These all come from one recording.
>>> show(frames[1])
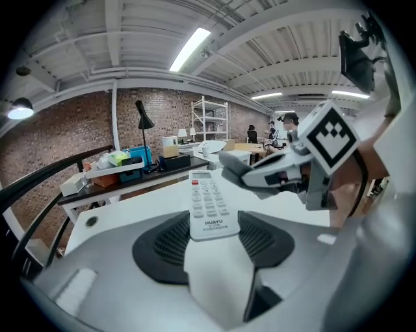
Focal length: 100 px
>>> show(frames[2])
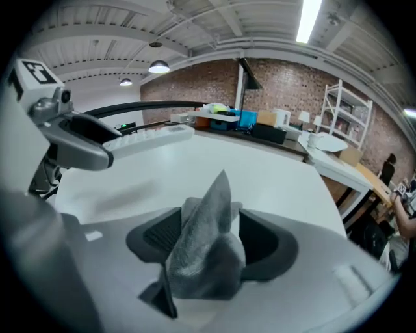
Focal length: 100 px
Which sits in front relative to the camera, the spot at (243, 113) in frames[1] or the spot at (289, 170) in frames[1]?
spot at (289, 170) in frames[1]
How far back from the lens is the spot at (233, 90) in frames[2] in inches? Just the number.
85.6
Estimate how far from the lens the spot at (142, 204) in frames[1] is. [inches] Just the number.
12.3
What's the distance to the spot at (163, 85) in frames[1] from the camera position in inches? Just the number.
80.4
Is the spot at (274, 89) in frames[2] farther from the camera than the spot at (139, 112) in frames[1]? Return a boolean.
True
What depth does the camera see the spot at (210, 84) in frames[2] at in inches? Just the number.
93.8
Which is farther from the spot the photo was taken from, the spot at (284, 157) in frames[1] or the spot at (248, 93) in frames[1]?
spot at (248, 93) in frames[1]
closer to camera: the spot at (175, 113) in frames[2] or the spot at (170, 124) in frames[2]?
spot at (170, 124) in frames[2]
